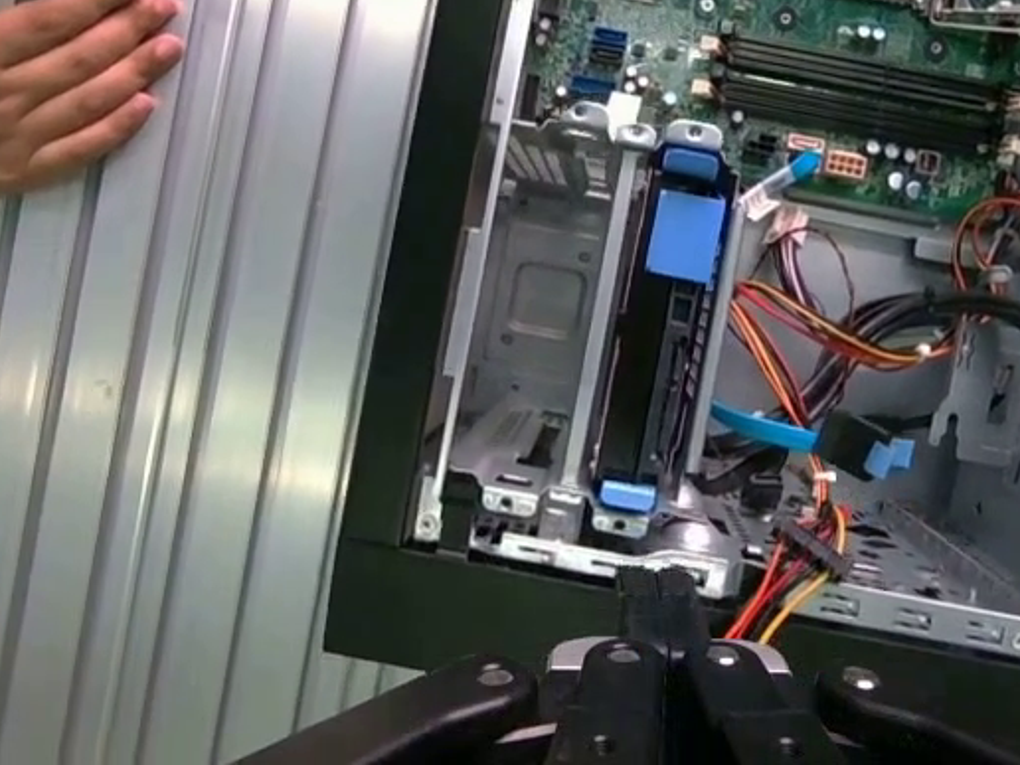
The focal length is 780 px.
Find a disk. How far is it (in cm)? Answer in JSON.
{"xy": [661, 390], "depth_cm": 25.2}
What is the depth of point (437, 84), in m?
0.230
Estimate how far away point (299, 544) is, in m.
0.411
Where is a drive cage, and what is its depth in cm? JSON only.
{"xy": [528, 311], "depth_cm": 40.6}
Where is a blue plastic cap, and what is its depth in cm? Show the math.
Pixel: (690, 228)
Opposite edges: (678, 279), (693, 194)
Span in the image = √((693 − 678)² + (279 − 194)²) = 86 px
Actual span ≈ 2.7 cm
Depth = focal length × actual span / span in the image = 780 × 2.7 / 86 = 24.5 cm
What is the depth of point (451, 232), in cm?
23.1
